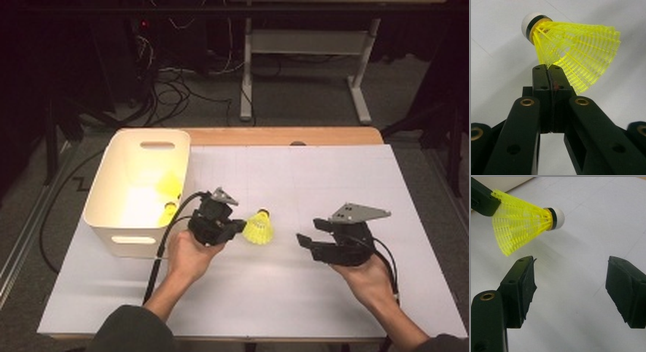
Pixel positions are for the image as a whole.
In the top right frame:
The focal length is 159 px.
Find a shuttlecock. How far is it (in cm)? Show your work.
Location: (576, 47)
Endpoints: (537, 12), (605, 69)
Size in the image = sqrt((605 - 537)^2 + (69 - 12)^2) = 89 px
True size ≈ 7.2 cm
Depth = focal length * true size / size in the image = 159 * 7.2 / 89 = 12.9 cm
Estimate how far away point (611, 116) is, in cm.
17.9
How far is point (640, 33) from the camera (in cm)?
23.5
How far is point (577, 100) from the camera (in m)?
0.070
